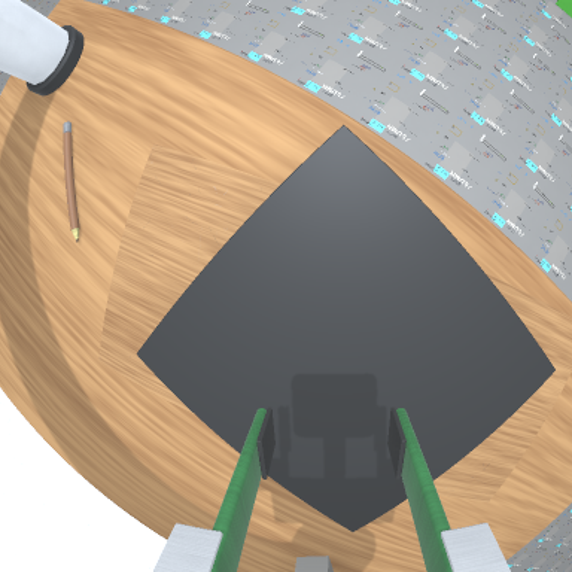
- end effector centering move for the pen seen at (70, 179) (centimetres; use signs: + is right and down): (-25.5, -15.9)
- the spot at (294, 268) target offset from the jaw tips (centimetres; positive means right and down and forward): (-2.4, -7.2, +6.6)
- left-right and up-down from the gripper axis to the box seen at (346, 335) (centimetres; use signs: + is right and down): (+1.0, -2.8)
